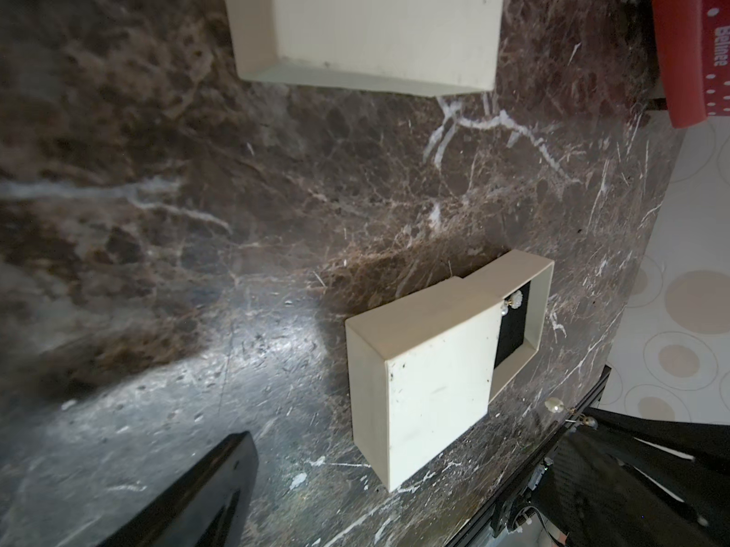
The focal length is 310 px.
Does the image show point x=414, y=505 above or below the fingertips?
below

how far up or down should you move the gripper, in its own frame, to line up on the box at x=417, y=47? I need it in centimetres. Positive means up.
10.3

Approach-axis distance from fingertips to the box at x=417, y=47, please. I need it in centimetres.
4.5

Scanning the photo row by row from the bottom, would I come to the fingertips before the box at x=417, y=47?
yes

